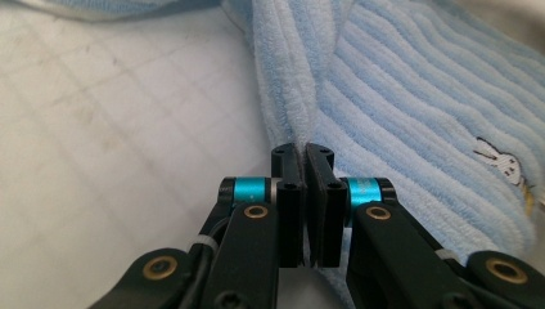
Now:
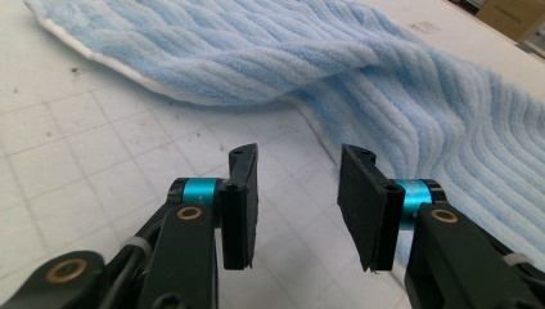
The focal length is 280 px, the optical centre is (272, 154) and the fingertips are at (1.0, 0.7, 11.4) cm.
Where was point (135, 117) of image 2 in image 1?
[9, 35]
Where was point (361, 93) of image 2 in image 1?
out of view
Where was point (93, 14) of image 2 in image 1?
out of view
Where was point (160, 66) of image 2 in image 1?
out of view
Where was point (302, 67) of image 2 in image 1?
out of view
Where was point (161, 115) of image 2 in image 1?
[42, 31]
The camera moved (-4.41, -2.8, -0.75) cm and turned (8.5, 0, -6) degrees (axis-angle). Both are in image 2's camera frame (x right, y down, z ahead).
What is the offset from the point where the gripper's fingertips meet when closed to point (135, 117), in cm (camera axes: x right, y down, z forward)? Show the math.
In image 1: (9, 35)
Lens distortion: small
Corrected for the turn = (9, 35) rotated by (-8.5, 0, 6) degrees = (35, 57)
Disparity in x = 35 - 135 = -100 px
Pixels from centre = 35 - 272 = -237 px
Depth = (focal length * move right - pixels from centre * move ahead) / disparity = (280 * (-4.41) - (-237) * (-0.75)) / (-100) = (-1234.8 - 177.75) / (-100) = -1412.55 / (-100) = 14.1 cm
Right of the camera = (x - centre x) * depth / focal length = (135 - 272) * 14.1 / 280 = -6.9 cm
Down from the camera = (y - centre y) * depth / focal length = (117 - 154) * 14.1 / 280 = -1.9 cm
From the fingertips = (right, down, depth) - fingertips = (-6.9, -1.9, 14.1) - (1.0, 0.7, 11.4) = (-7.9, -2.6, 2.7) cm
If I closed now, would that point be between the fingertips? no
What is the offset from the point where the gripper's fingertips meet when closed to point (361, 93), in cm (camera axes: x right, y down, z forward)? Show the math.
In image 1: out of view, so can't triangulate
Depth: about 16.4 cm
Right of the camera = (x - centre x) * depth / focal length = (361 - 272) * 16.4 / 280 = 5.2 cm
Down from the camera = (y - centre y) * depth / focal length = (93 - 154) * 16.4 / 280 = -3.6 cm
From the fingertips = (right, down, depth) - fingertips = (5.2, -3.6, 16.4) - (1.0, 0.7, 11.4) = (4.2, -4.3, 5.0) cm
If I closed now, would that point be between the fingertips? no
